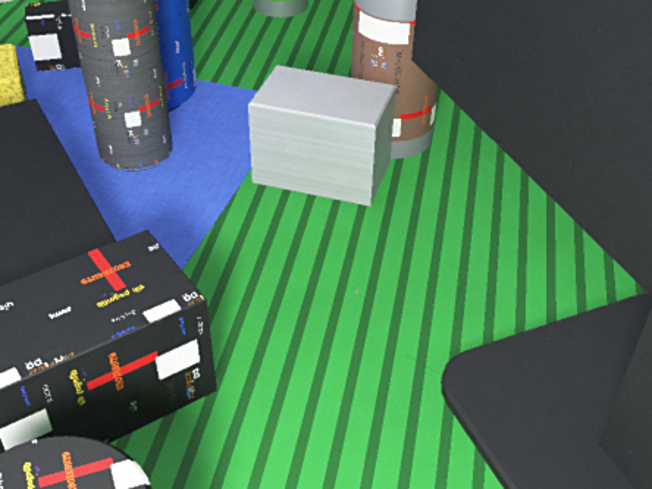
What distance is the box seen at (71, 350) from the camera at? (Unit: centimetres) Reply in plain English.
Around 38.6 cm.
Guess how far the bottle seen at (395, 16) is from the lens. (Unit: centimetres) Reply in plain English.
The camera is 55.9 cm from the bottle seen at (395, 16).
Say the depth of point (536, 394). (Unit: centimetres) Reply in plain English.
44.8 cm.
